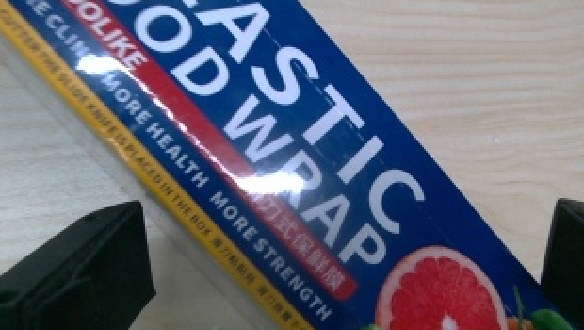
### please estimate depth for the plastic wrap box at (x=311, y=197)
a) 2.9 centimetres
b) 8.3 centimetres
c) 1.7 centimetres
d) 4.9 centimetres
b

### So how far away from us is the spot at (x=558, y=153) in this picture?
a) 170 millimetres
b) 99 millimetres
a

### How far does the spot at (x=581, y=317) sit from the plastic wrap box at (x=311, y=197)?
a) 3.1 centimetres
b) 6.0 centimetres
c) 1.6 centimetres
b

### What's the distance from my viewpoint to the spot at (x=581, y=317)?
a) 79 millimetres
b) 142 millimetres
a

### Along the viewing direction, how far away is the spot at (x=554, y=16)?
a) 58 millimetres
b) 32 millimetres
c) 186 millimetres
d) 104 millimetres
c

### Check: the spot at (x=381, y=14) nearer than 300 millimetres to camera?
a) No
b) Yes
b

